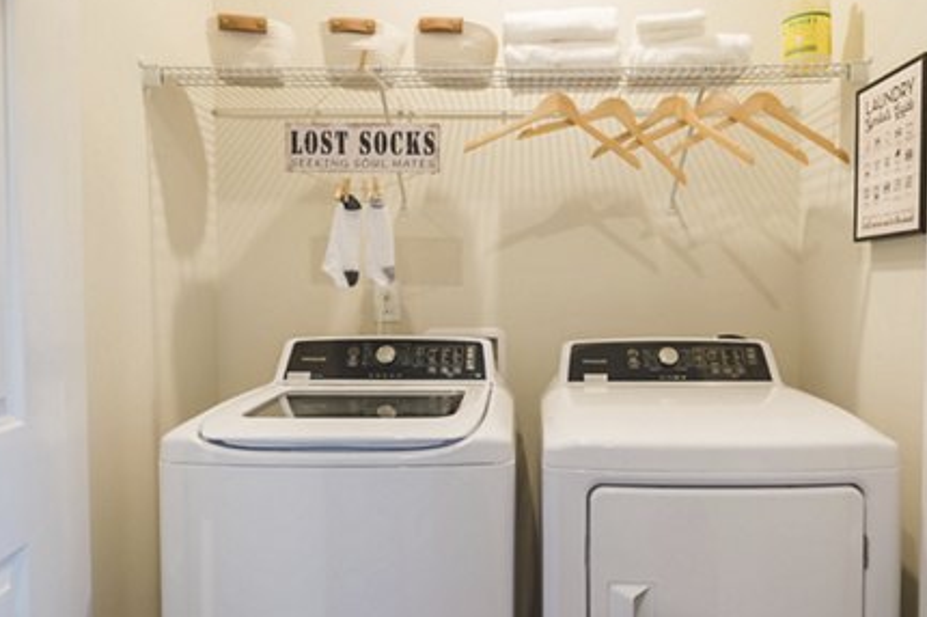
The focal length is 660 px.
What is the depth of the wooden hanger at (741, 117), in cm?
172.4
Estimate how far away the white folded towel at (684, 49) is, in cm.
168.8
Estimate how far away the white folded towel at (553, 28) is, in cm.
169.5
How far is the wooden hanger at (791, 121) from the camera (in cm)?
170.2
